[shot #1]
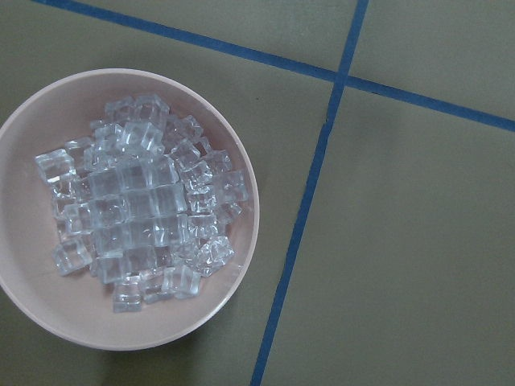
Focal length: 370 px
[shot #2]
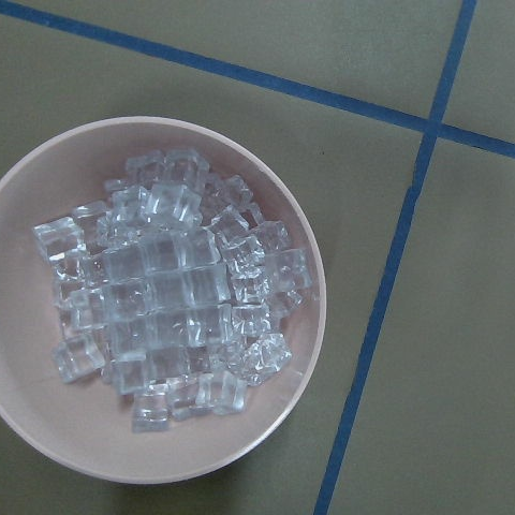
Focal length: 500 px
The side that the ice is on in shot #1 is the left.
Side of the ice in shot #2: left.
